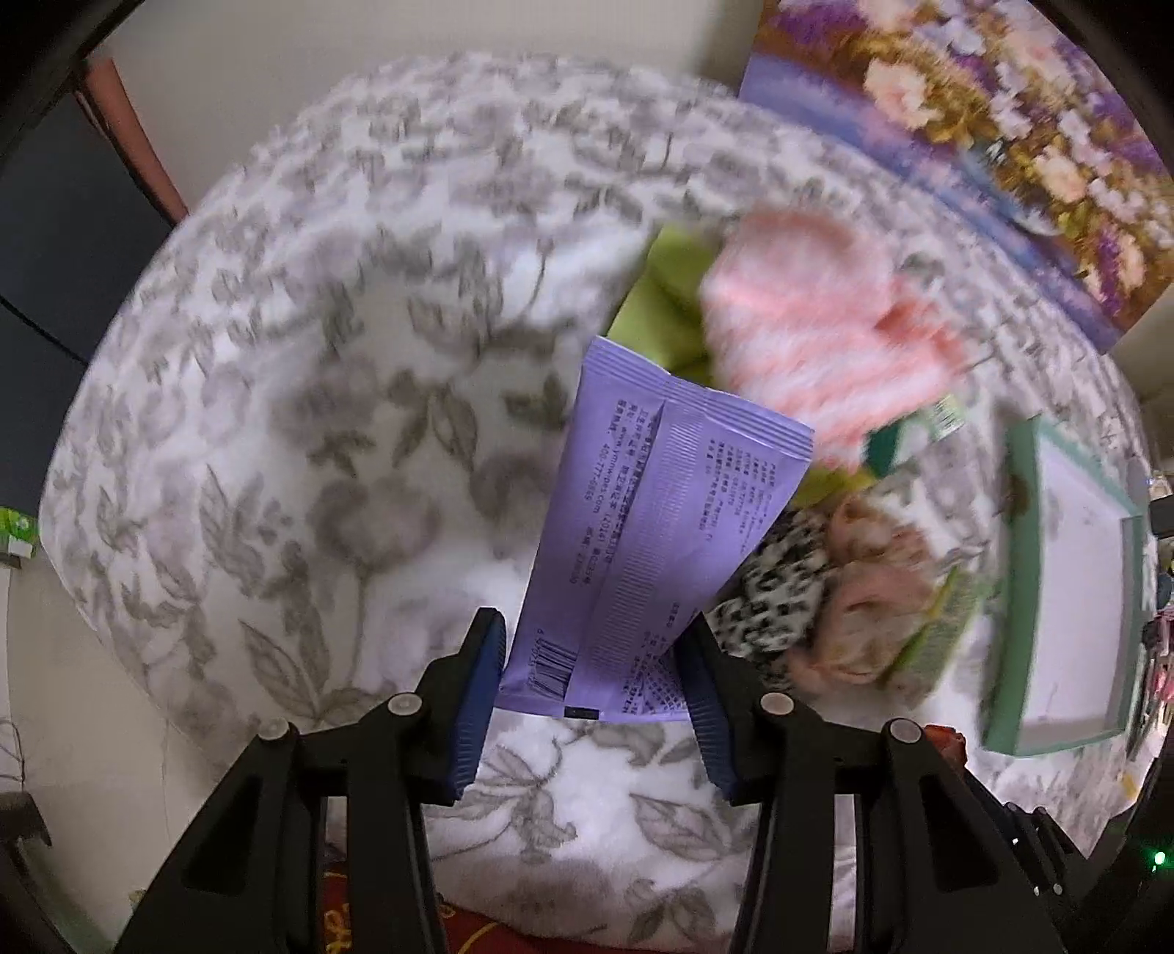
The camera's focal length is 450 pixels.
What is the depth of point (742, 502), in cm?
9.4
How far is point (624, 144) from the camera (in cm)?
26.4
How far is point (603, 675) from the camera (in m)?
0.102
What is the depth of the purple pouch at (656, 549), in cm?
10.1
